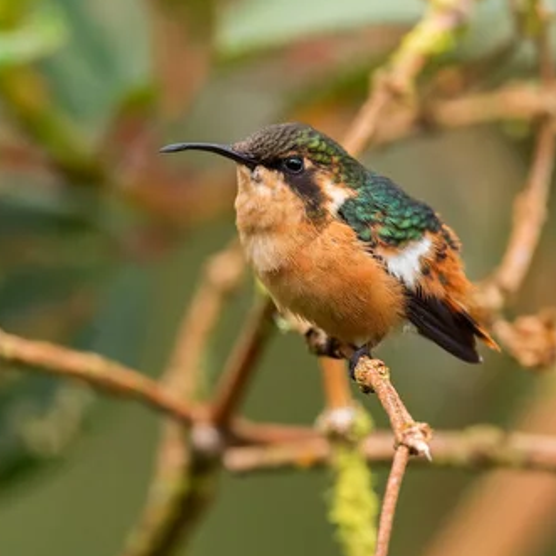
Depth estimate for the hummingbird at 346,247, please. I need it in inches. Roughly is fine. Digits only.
14
